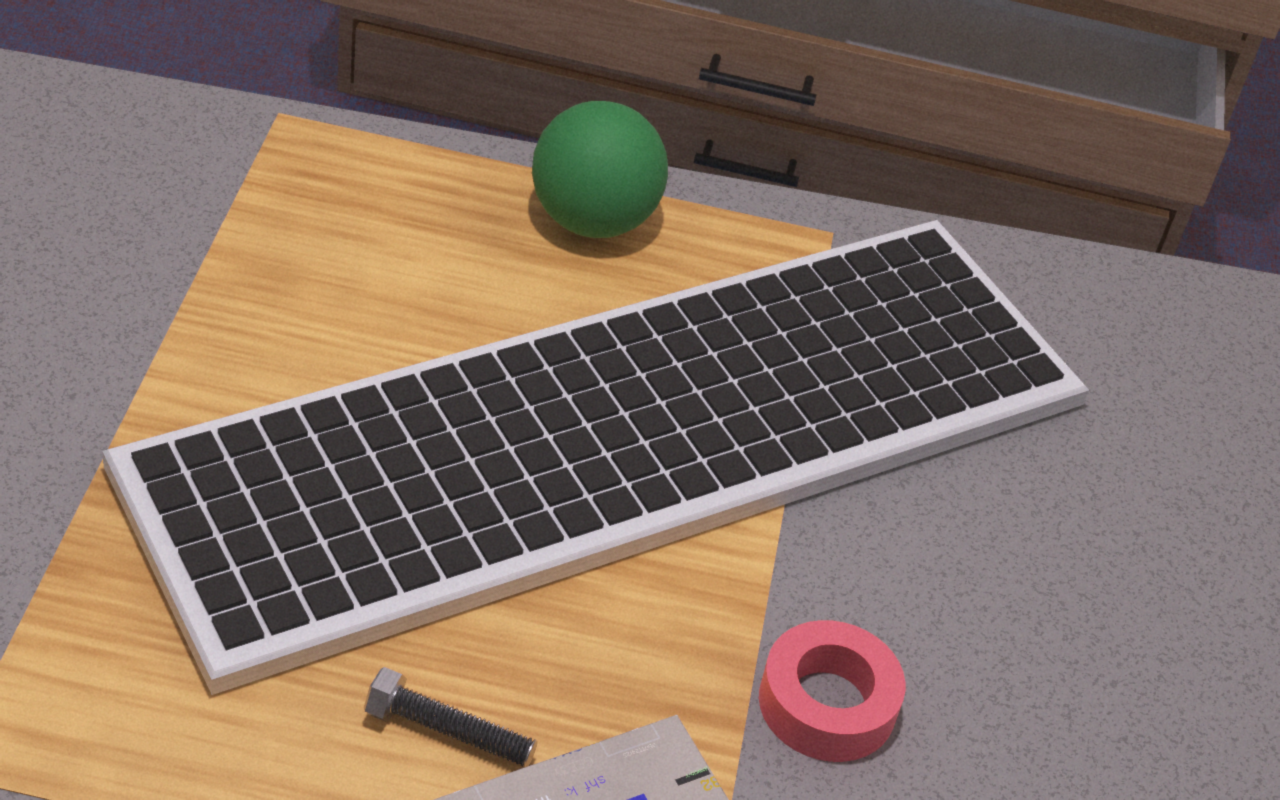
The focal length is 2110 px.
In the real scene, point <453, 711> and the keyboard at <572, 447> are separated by 5.9 in, point to point.
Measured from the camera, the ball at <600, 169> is 39.4 in away.
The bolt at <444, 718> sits 32.3 in from the camera.
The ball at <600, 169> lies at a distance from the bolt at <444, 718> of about 11.8 in.
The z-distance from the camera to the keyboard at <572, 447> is 36.3 in.
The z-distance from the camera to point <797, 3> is 81.7 in.
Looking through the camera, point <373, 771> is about 32.0 in away.
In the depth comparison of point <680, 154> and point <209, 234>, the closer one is point <209, 234>.
